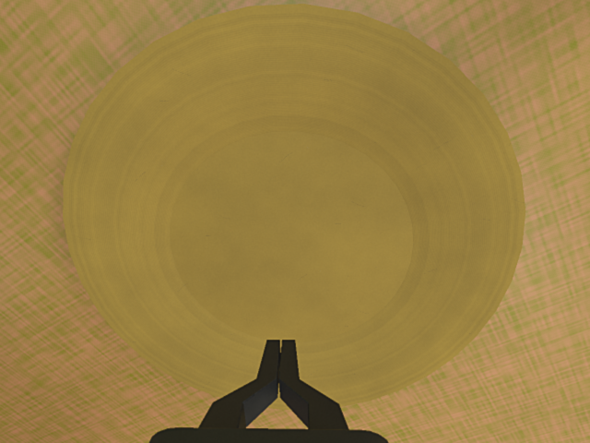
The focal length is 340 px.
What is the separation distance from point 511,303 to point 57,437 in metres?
0.412

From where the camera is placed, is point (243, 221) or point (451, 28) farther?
point (243, 221)

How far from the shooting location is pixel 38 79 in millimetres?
177

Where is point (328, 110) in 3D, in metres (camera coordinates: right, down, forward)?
(0.017, -0.056, 0.171)

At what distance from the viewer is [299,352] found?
24.9 cm

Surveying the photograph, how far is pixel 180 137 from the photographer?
7.03 inches

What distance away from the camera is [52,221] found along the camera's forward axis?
215 mm

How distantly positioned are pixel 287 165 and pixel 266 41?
0.062 meters

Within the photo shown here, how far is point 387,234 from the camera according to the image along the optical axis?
8.09 inches

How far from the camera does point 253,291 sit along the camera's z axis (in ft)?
0.750

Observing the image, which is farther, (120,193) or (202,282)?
(202,282)

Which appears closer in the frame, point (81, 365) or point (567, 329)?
point (567, 329)

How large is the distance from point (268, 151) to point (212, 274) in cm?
9.2

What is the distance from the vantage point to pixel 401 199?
0.195m

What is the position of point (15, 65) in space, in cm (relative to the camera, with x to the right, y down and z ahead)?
(-14.6, -8.1, 17.5)

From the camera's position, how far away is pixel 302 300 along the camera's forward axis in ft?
0.756

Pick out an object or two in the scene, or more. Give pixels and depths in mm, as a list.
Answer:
- plate [294, 202]: 198 mm

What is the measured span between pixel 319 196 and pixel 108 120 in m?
0.117
